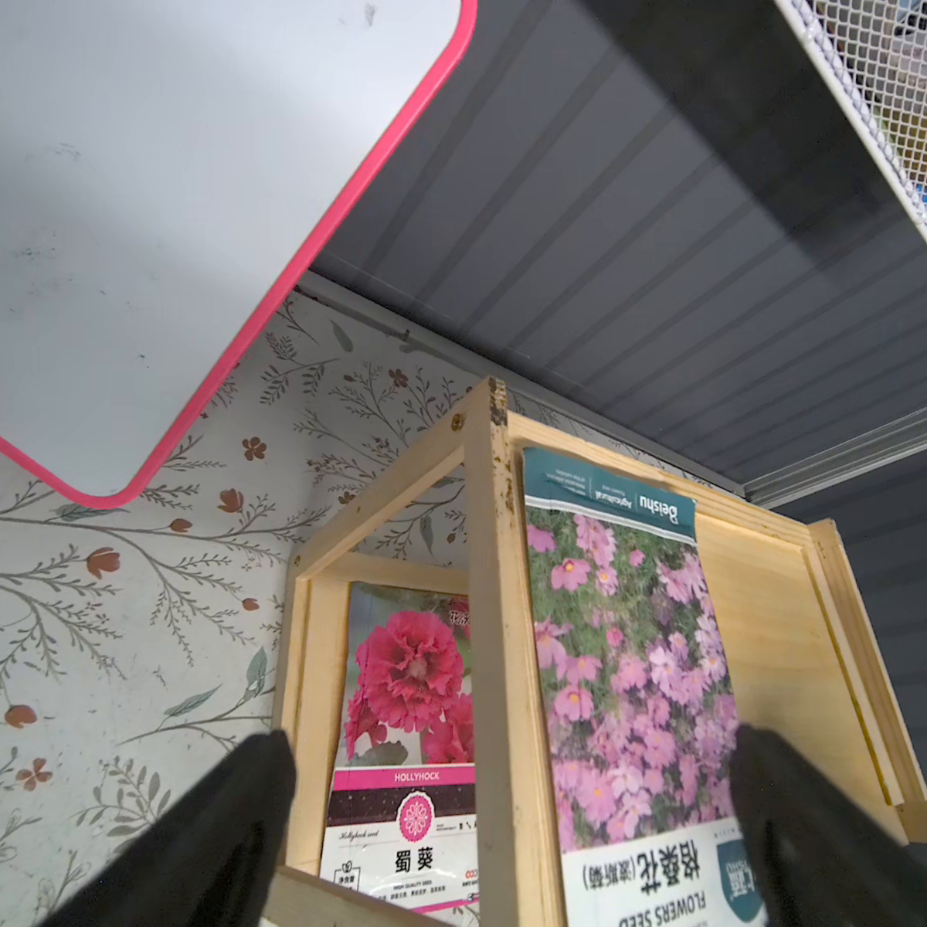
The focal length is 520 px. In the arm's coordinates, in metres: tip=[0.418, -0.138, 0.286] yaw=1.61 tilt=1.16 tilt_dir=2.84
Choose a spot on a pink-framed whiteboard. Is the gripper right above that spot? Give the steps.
Pink-framed whiteboard: pixel (60, 188)
Going straight down, the gripper lands at: (194, 799)
Offset right in the image ≈ -0.133 m
Offset up in the image ≈ 0.185 m
Image right, in the arm's axes = (cos(yaw), sin(yaw)) = (cos(1.61), sin(1.61)) = (-0.039, 0.999)
Image up, in the arm's axes = (-sin(yaw), cos(yaw)) = (-0.999, -0.039)
Move = offset right * image right + offset up * image up = -0.133 * (-0.039, 0.999) + 0.185 * (-0.999, -0.039) = (-0.180, -0.140) m
Goal = tip + move = (0.418, -0.138) + (-0.180, -0.140) = (0.238, -0.278) m
Distance to move = sqrt((-0.180)^2 + (-0.140)^2) = 0.228 m
Lined up (within 0.02 m)? 0.228 >= 0.02, so no
